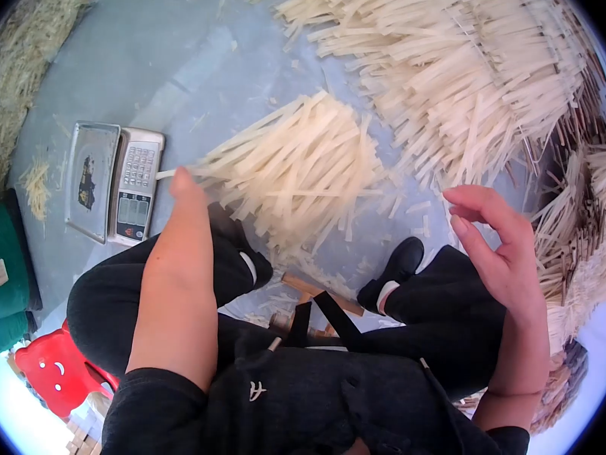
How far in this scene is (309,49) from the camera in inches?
19.33

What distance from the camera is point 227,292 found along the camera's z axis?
44.3cm

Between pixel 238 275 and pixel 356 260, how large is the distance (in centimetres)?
32.9

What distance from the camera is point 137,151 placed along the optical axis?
47.7cm

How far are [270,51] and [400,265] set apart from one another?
0.682m

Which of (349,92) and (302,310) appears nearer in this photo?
(302,310)

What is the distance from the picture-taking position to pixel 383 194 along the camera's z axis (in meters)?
0.592

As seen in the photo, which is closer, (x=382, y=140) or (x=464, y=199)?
(x=464, y=199)

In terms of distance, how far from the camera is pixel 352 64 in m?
0.510

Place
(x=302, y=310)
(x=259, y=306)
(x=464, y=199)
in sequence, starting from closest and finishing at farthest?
(x=464, y=199)
(x=302, y=310)
(x=259, y=306)

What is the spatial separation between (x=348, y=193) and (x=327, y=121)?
177 mm

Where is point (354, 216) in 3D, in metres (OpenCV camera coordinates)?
(0.133, -0.028, 0.595)

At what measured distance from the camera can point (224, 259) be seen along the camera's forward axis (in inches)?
17.84

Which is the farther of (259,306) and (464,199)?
(259,306)

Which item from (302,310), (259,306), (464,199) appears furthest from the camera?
(259,306)

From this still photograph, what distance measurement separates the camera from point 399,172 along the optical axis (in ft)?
1.905

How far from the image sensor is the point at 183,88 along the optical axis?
19.75 inches

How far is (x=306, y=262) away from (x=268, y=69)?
52.9 centimetres

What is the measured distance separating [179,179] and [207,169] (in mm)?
94

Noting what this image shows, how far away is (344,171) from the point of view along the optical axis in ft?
1.742

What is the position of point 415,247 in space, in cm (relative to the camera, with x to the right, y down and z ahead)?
(32.5, 5.7, 61.7)

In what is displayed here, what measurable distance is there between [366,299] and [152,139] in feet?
2.402

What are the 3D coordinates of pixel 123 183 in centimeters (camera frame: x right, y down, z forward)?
(-48.1, -11.6, 48.1)
